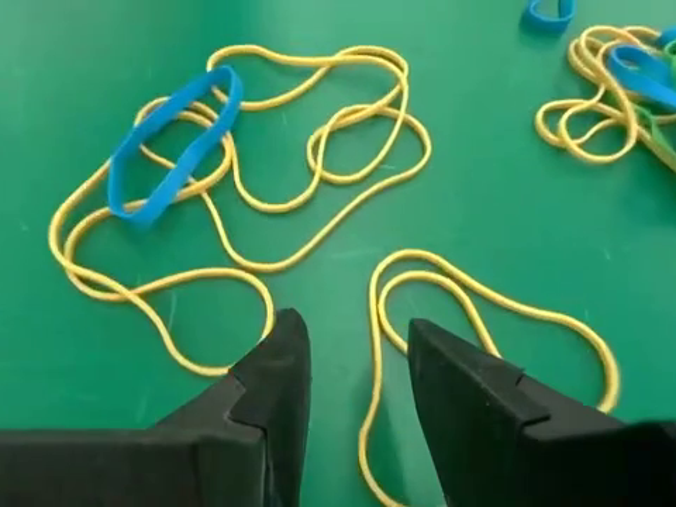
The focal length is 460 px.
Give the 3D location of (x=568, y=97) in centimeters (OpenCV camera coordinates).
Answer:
(9.9, -6.7, 20.1)

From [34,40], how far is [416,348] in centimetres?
20.4

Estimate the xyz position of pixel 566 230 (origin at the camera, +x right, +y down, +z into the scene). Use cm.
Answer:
(8.2, -0.8, 16.7)

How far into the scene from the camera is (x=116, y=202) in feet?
0.475

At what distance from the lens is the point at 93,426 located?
119 mm

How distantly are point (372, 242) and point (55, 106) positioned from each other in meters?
0.133

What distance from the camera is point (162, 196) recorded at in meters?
0.144

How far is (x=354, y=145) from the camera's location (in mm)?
176

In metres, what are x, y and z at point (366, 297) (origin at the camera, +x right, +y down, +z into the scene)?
(0.009, 0.014, 0.146)

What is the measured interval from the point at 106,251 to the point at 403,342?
9.9 cm

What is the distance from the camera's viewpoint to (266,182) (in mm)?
163

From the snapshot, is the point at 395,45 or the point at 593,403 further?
the point at 395,45

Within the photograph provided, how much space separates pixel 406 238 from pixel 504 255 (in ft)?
0.112

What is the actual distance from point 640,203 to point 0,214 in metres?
0.229

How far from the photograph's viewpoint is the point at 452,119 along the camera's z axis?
7.39 inches

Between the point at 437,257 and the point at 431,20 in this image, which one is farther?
the point at 431,20

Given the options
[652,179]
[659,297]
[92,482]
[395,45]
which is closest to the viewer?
[92,482]

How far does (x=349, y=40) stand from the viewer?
0.206 m

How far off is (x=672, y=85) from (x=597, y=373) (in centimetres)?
12.8

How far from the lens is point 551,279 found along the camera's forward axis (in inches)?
6.13

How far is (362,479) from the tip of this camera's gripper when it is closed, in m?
0.042

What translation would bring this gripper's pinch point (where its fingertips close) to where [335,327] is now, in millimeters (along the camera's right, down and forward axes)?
(-7, 3, 30)

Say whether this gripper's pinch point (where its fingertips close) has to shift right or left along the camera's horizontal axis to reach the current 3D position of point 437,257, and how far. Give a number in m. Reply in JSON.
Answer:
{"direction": "right", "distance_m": 0.027}

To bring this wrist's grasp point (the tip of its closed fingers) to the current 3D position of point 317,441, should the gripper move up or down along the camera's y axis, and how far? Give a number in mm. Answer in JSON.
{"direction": "down", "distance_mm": 32}

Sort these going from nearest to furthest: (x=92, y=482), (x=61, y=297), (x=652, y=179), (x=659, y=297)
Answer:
(x=92, y=482) → (x=61, y=297) → (x=659, y=297) → (x=652, y=179)

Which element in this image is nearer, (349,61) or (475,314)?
(475,314)

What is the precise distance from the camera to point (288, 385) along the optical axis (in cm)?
7.0
